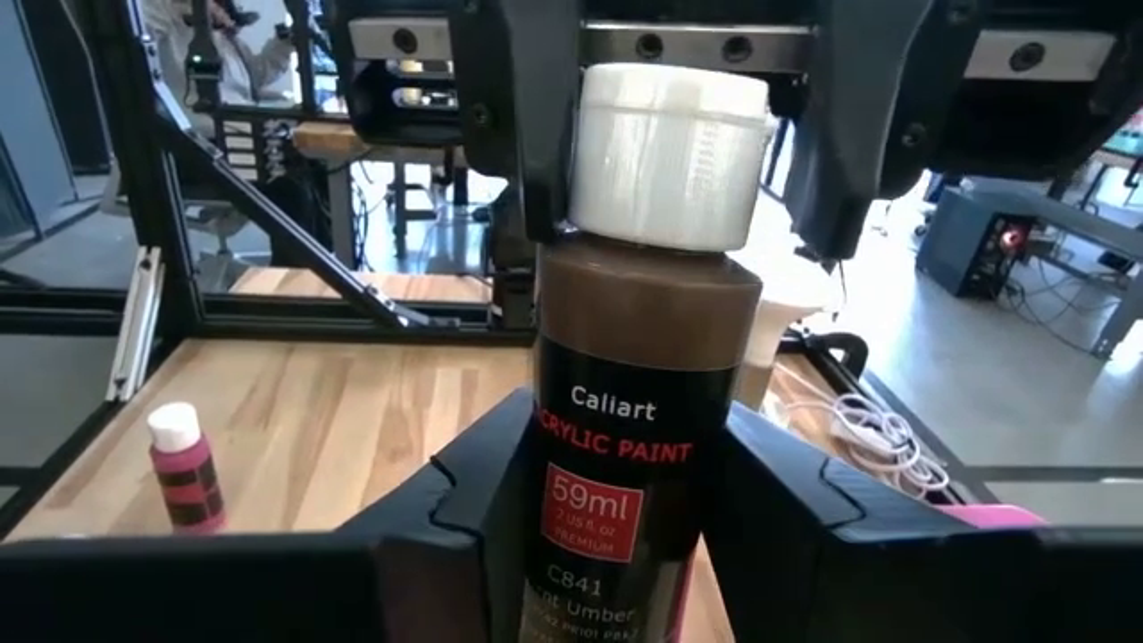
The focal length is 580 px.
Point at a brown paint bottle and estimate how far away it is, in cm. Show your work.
Location: (649, 300)
Edges: (536, 350), (738, 363)
Apparent size = sqrt((738 - 536)^2 + (363 - 350)^2) = 202 px
True size ≈ 2.8 cm
Depth = focal length * true size / apparent size = 580 * 2.8 / 202 = 8.0 cm
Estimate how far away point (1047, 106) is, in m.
0.138
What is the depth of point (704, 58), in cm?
13.3
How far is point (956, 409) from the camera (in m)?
2.193
